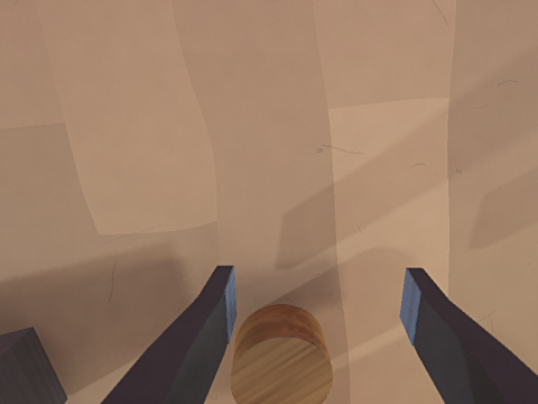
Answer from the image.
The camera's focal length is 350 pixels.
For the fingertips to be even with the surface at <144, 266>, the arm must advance 1.1 cm.
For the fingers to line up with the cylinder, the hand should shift 1.6 cm to the left.
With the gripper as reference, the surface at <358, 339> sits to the right.
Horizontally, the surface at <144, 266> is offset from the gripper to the left.
